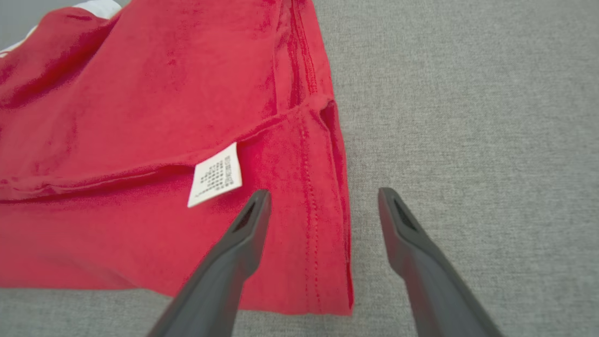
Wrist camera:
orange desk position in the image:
Not in view.
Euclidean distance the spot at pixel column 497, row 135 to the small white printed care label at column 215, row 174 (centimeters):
15.3
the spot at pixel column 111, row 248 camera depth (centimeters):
15.7
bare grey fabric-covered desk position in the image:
column 508, row 116
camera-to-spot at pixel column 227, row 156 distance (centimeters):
14.8
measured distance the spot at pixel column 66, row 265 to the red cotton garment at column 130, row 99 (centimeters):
11.6
